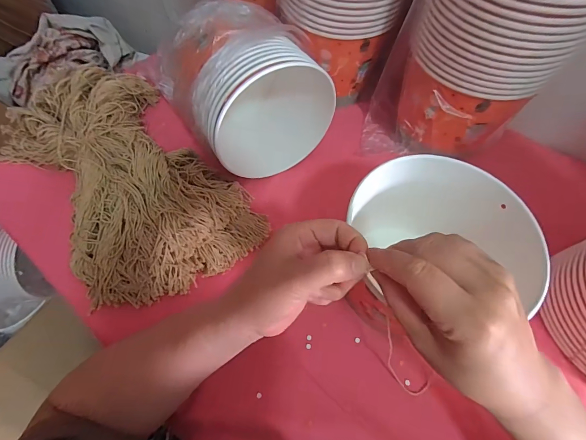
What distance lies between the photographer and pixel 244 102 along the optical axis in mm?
493

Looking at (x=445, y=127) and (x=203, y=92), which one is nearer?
(x=203, y=92)

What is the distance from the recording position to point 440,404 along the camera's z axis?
0.339 metres

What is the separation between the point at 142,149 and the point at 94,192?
7.9 cm

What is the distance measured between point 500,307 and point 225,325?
16.9cm

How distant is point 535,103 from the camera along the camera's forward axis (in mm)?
735

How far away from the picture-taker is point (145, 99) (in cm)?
49.9

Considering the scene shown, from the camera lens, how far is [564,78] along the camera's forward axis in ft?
2.207

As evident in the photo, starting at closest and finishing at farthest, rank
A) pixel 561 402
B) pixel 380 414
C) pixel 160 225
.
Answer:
pixel 561 402 → pixel 380 414 → pixel 160 225

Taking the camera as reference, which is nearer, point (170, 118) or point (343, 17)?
point (343, 17)

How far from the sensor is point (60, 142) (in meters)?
0.415

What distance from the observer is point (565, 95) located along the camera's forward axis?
2.214 ft

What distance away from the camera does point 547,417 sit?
200 millimetres

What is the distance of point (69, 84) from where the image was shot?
1.479 feet

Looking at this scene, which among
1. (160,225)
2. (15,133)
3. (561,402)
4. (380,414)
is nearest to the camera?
(561,402)

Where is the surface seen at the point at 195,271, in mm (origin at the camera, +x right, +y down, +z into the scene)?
(-117, 60, 380)

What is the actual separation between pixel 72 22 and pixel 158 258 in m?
0.884

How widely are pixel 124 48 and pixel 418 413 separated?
1.158m

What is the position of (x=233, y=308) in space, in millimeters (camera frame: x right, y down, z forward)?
(-42, 61, 227)

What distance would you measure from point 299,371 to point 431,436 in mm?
134

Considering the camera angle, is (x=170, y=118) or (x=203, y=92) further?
(x=170, y=118)

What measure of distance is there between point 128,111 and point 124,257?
21.3 cm

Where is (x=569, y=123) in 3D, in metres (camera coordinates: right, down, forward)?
(0.575, -0.203, 0.679)
